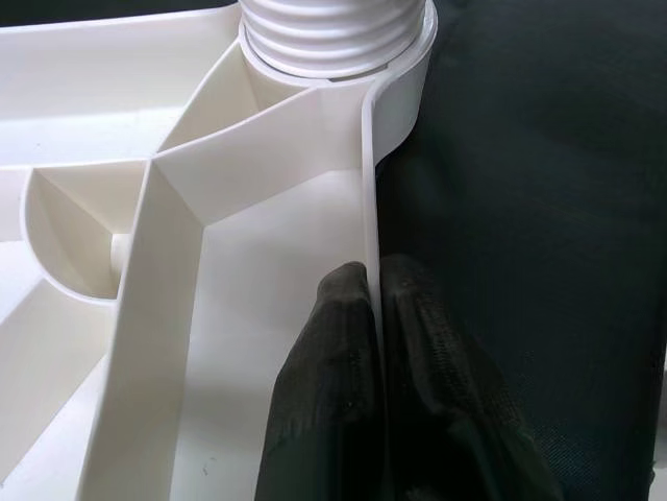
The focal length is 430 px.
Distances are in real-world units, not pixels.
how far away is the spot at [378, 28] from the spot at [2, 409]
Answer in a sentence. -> The distance of the spot at [2, 409] from the spot at [378, 28] is about 12.4 centimetres.
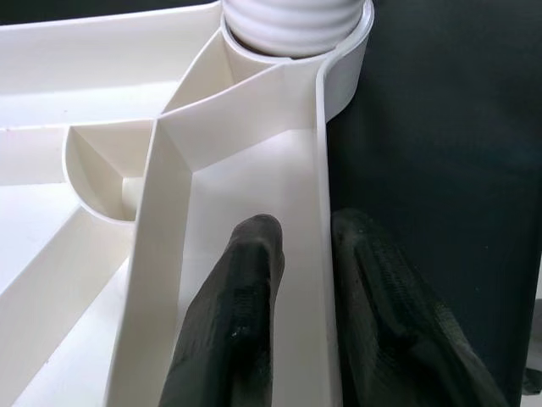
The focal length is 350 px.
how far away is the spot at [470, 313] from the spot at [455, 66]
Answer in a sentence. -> The distance of the spot at [455, 66] from the spot at [470, 313] is about 10.7 centimetres.
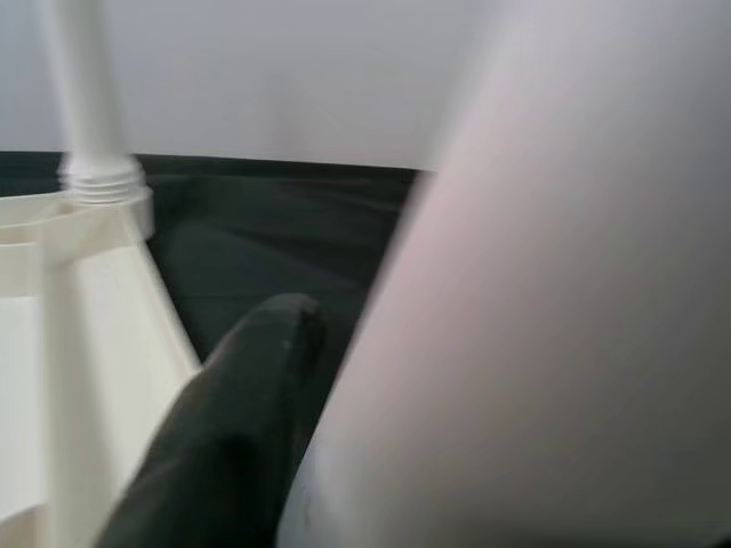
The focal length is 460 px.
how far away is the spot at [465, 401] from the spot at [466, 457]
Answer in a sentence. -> The distance of the spot at [466, 457] from the spot at [465, 401] is about 0.8 centimetres.
